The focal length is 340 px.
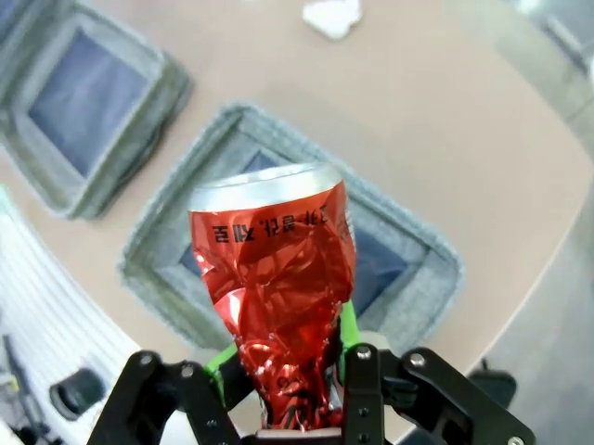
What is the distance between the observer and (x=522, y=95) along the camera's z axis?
0.350 meters

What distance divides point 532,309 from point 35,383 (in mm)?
1769

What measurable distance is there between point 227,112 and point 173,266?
185mm

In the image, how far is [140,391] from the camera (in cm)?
8.9

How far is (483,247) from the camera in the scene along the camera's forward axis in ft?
1.183

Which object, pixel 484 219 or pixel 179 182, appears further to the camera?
pixel 484 219

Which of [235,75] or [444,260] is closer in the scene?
[444,260]

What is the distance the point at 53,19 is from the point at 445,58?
1.830 ft

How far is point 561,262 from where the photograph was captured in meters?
1.194

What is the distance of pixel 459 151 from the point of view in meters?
0.359

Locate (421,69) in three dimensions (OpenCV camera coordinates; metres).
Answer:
(0.152, -0.194, 0.359)

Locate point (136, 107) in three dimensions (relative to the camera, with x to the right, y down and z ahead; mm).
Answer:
(-162, -126, 305)

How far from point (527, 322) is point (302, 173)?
1.568 meters

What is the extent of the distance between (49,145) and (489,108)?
59.9cm

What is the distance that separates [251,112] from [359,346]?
0.265 meters

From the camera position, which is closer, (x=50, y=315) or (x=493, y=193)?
(x=493, y=193)

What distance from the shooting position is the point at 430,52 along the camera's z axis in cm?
35.7

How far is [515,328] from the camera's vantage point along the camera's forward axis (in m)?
1.216

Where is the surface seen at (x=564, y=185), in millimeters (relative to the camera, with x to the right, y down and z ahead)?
(360, -60, 350)

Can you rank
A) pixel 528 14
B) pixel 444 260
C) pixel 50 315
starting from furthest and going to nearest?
pixel 528 14, pixel 50 315, pixel 444 260

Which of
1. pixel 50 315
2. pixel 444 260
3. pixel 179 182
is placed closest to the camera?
pixel 444 260

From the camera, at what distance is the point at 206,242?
98 millimetres

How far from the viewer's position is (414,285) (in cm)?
30.9
